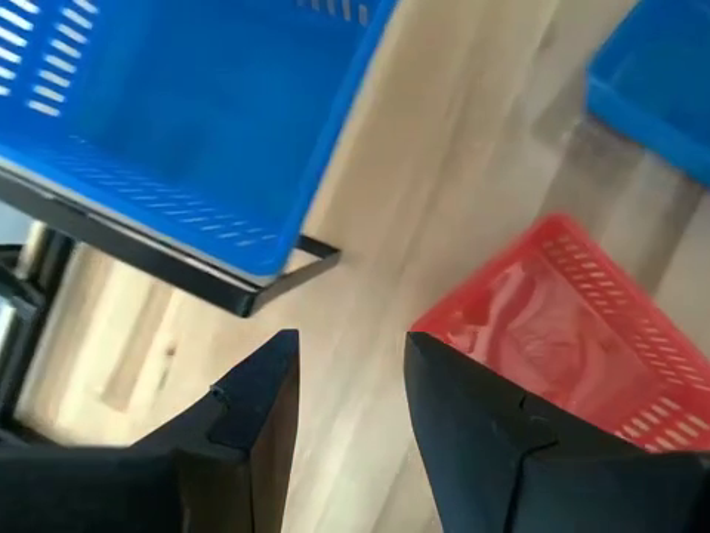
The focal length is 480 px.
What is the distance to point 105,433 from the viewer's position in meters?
0.38

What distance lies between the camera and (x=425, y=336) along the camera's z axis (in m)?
0.10

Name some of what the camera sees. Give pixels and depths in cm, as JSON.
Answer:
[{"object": "red basket", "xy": [580, 348], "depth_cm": 34.1}]

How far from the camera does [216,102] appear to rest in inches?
8.68

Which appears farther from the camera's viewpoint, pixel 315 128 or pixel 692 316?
pixel 692 316

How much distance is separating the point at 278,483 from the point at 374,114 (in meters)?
0.32

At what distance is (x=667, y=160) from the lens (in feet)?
1.08

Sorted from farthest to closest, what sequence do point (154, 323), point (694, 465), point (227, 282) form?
point (154, 323), point (227, 282), point (694, 465)

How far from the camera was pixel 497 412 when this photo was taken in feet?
0.23

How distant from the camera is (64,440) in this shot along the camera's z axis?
387 mm

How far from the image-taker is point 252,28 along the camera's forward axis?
219 millimetres

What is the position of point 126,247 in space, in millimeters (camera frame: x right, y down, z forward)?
(-92, -7, 186)

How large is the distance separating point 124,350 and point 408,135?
0.927 feet

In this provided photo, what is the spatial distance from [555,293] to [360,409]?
0.529ft

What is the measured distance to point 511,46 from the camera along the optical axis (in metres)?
0.34

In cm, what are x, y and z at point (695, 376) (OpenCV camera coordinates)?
(19.7, 6.4, 29.2)

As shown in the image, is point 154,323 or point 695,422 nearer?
point 695,422

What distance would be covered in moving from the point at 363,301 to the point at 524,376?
0.407 ft
